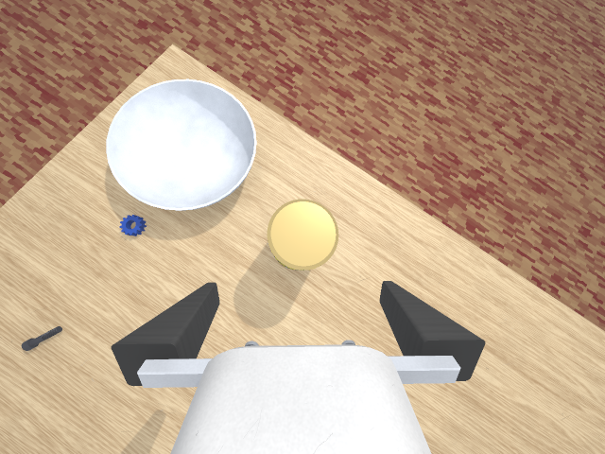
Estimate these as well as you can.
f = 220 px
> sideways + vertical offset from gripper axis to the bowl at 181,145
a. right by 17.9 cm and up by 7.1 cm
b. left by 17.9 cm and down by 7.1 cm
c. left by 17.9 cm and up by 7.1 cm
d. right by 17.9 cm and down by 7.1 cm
c.
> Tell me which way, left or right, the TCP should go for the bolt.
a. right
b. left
b.
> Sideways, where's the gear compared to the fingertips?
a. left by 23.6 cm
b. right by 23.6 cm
a.
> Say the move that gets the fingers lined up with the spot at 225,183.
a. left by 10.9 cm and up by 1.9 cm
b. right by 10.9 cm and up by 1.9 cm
a.
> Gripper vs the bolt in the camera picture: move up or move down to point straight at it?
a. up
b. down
b.
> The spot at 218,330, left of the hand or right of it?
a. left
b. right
a.
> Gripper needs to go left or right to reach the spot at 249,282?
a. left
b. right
a.
